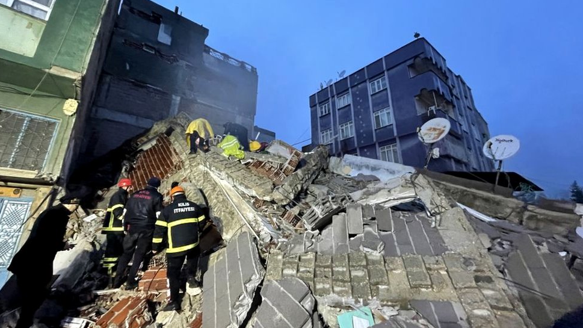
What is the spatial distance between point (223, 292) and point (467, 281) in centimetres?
290

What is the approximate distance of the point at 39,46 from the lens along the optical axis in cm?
483

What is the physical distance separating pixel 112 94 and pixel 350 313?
52.1ft

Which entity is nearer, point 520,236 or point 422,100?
point 520,236

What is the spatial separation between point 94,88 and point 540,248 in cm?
1566

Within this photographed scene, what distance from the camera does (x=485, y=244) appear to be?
306 cm

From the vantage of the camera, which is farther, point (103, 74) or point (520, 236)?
point (103, 74)

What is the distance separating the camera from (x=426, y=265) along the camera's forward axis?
2.72 metres

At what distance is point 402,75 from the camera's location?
15.5 metres

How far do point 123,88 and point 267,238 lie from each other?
1458 centimetres

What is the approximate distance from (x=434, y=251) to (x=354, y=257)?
3.56 ft

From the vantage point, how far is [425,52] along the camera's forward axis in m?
14.6

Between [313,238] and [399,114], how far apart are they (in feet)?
46.6

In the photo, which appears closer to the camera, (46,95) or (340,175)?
(46,95)

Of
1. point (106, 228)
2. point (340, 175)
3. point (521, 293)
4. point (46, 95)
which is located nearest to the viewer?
point (521, 293)

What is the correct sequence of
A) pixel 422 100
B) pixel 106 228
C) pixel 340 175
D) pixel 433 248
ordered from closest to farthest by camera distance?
1. pixel 433 248
2. pixel 106 228
3. pixel 340 175
4. pixel 422 100

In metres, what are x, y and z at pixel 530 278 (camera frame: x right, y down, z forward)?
(2.81, 1.34, 2.64)

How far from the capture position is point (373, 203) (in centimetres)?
398

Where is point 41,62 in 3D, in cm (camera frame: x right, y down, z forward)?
(-529, -214, 474)

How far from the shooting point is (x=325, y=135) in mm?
20006

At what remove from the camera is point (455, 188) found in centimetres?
588

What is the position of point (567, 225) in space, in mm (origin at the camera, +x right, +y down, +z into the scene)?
(5768, 1285, 4697)

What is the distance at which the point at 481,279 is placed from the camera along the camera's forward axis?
248 cm
